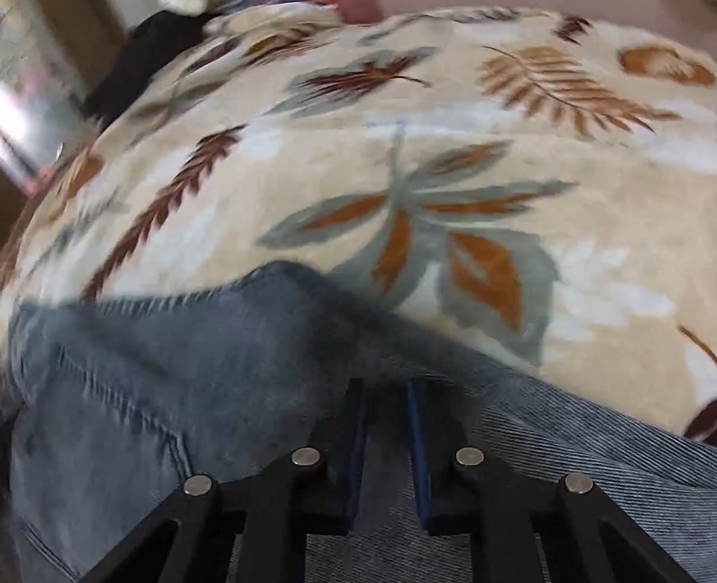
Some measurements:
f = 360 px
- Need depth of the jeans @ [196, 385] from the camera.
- 0.123 m.
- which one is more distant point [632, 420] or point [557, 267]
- Point [557, 267].
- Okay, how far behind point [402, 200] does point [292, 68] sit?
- 0.168 m.
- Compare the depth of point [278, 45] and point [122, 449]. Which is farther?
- Point [278, 45].
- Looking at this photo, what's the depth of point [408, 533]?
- 0.084 m.
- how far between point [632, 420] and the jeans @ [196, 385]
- 0.155 m.
